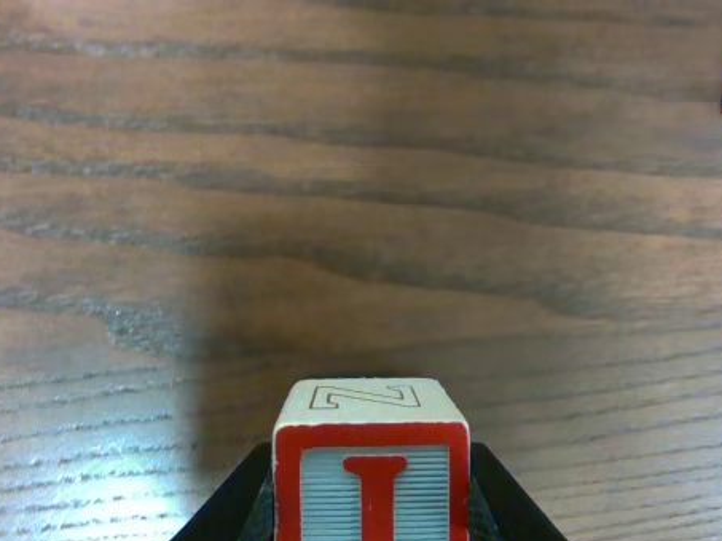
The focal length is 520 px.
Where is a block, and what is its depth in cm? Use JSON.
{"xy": [372, 433], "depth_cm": 7.7}
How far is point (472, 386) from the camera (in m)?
0.115
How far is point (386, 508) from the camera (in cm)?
7.8
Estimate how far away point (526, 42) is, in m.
0.114
